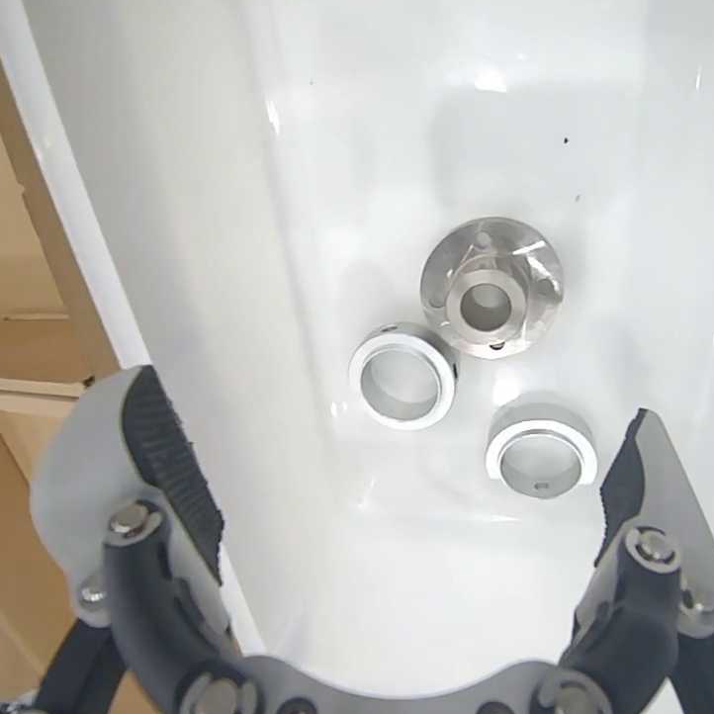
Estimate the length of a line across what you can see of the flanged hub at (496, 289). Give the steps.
Actual span ≈ 5.3 cm
Opposite edges: (430, 256), (553, 317)
Apparent span = sqrt((553 - 430)^2 + (317 - 256)^2) = 137 px
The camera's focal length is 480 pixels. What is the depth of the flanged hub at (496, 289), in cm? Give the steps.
Depth = focal length * actual span / apparent span = 480 * 5.3 / 137 = 18.6 cm
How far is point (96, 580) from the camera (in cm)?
7.8
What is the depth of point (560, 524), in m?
0.244
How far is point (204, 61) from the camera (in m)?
0.178
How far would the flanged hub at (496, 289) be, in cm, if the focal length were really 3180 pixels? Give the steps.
Depth = focal length * actual span / apparent span = 3180 * 5.3 / 137 = 123.0 cm
